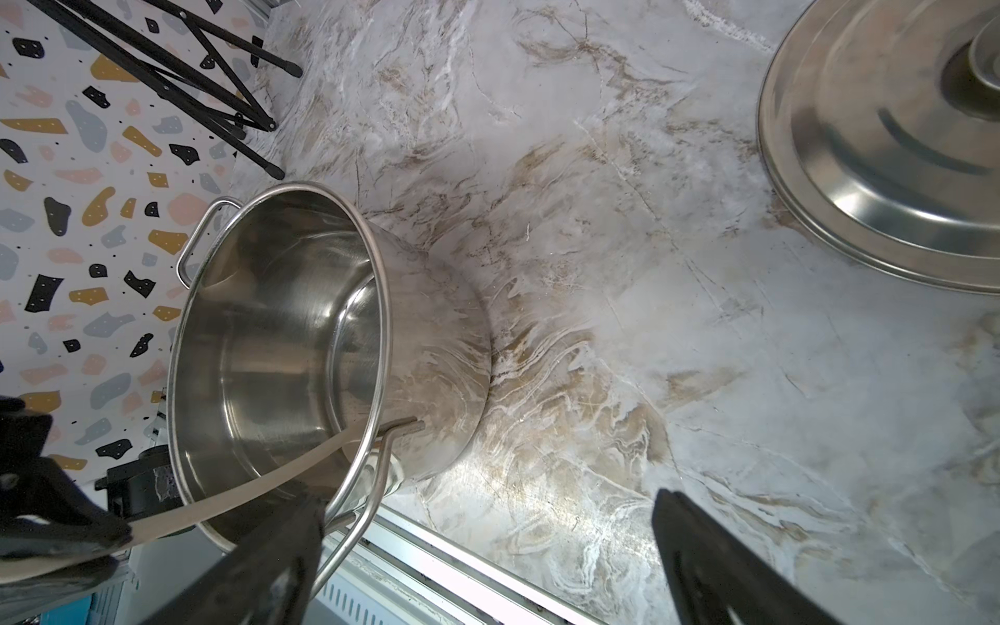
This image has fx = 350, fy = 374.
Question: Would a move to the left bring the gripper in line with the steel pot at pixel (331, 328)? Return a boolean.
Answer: true

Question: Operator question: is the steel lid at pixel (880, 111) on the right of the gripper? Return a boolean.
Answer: true

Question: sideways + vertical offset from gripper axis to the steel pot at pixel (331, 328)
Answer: left: 20.6 cm, down: 12.8 cm

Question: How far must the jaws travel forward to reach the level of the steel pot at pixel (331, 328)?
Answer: 32.0 cm

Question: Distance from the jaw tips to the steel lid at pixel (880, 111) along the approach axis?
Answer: 22.0 cm

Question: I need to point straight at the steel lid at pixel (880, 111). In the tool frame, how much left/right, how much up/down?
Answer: right: 27.3 cm, up: 9.5 cm

